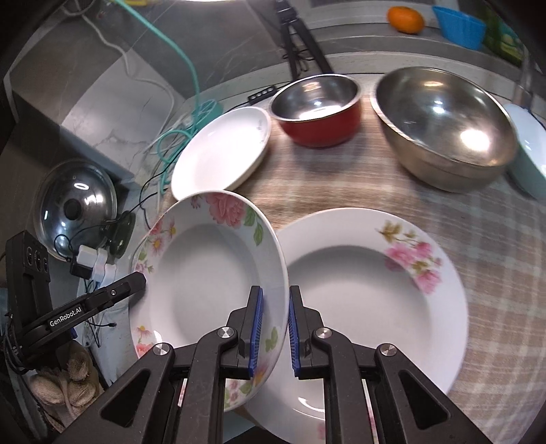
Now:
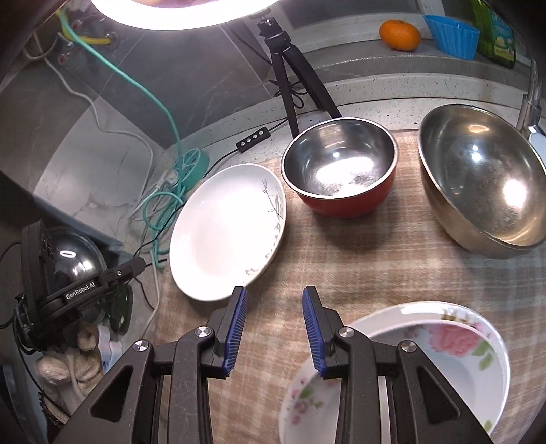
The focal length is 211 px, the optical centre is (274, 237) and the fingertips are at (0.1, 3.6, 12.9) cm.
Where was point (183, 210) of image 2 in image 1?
[191, 141]
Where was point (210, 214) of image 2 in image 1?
[212, 145]
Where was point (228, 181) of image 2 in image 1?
[231, 121]
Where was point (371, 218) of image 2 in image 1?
[339, 151]
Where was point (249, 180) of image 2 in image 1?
[248, 120]
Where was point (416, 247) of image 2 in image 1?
[374, 175]
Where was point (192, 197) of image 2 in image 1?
[201, 131]
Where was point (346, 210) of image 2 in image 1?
[311, 135]
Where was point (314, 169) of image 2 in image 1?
[298, 112]
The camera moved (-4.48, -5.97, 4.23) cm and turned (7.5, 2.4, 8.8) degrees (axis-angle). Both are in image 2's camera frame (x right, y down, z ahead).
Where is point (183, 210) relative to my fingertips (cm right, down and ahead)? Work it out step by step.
Same point in image 1: (191, 141)
Lens distortion: too large to triangulate
Depth: about 29.2 cm
Right of the camera: about -13.5 cm
Down from the camera: about -4.0 cm
Offset = (right, down, depth) - fingertips = (-13.5, -4.0, 29.2) - (0.1, 3.6, 12.9) = (-13.6, -7.6, 16.3) cm
Between the fingers? no
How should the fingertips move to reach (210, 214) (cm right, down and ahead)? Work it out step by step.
Same point in image 1: (212, 145)
Lens distortion: too large to triangulate
Depth: about 29.0 cm
Right of the camera: about -9.2 cm
Down from the camera: about -3.2 cm
Offset = (right, down, depth) - fingertips = (-9.2, -3.2, 29.0) - (0.1, 3.6, 12.9) = (-9.3, -6.8, 16.1) cm
Between the fingers? no
